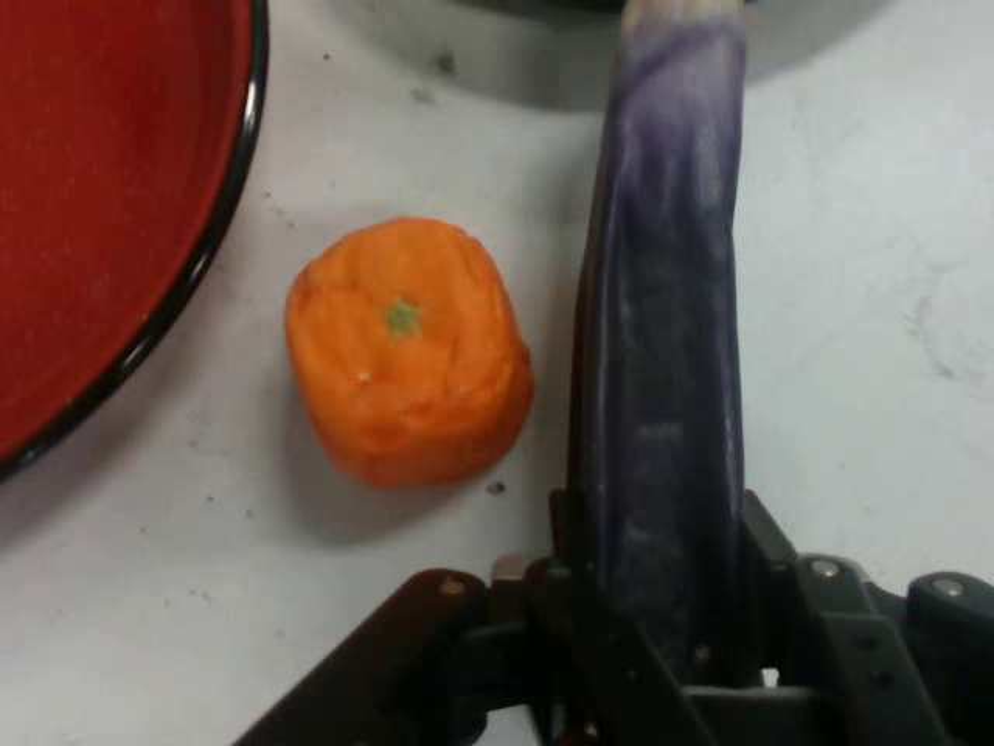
### From the gripper camera's point of view, where exactly is the eggplant? Please answer with x, y, z in cm using the axes x right, y down, z forward.
3.2, -0.3, 17.7

